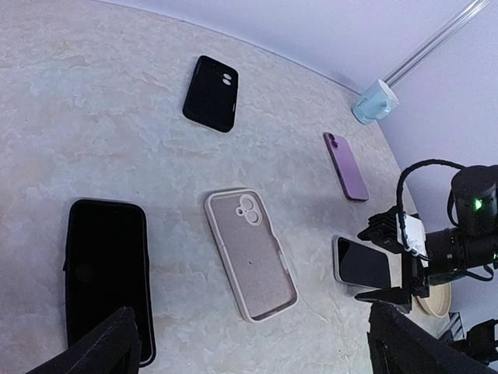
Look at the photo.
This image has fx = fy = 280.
<question>Going 15 centimetres along the direction the fingers point: short of the pink case at <250, 248> still?</question>
<answer>Yes</answer>
<question>is it lined up with the pink case at <250, 248> within 5 centimetres or not</question>
<answer>No</answer>
